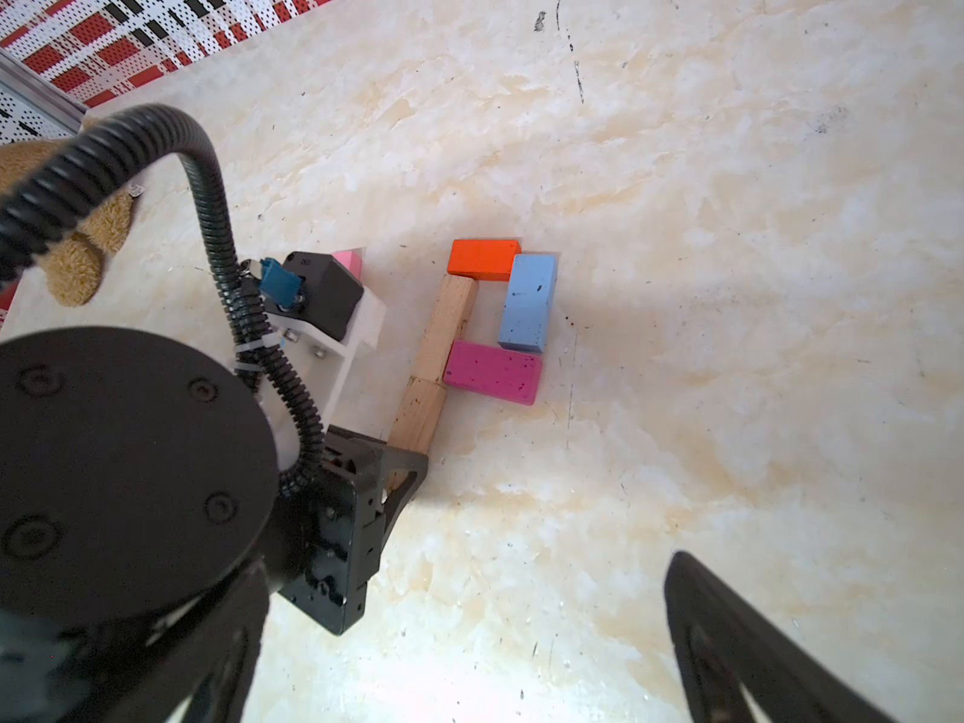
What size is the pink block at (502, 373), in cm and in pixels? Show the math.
True span ≈ 6.2 cm
Endpoints: (448, 360), (538, 382)
Apparent span = √((538 - 448)² + (382 - 360)²) = 93 px
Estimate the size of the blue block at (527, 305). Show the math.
True span ≈ 6.4 cm
Endpoints: (520, 351), (536, 254)
Apparent span = √((536 - 520)² + (351 - 254)²) = 98 px
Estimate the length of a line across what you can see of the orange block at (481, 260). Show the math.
True span ≈ 4.8 cm
Endpoints: (449, 260), (513, 260)
Apparent span = 513 - 449 = 64 px
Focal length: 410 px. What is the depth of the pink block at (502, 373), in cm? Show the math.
Distance = focal length × true span / apparent span = 410 × 6.2 / 93 = 27.3 cm
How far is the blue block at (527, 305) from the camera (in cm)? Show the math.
Distance = focal length × true span / apparent span = 410 × 6.4 / 98 = 26.8 cm
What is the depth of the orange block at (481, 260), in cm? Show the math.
Distance = focal length × true span / apparent span = 410 × 4.8 / 64 = 30.8 cm
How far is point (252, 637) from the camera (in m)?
0.093
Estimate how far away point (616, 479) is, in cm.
23.2
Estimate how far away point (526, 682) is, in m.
0.219
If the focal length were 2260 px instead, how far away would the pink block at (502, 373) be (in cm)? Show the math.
Distance = focal length × true span / apparent span = 2260 × 6.2 / 93 = 150.7 cm
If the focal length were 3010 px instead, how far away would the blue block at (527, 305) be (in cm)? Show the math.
Distance = focal length × true span / apparent span = 3010 × 6.4 / 98 = 196.6 cm
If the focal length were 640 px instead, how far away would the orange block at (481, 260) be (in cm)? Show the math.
Distance = focal length × true span / apparent span = 640 × 4.8 / 64 = 48.0 cm
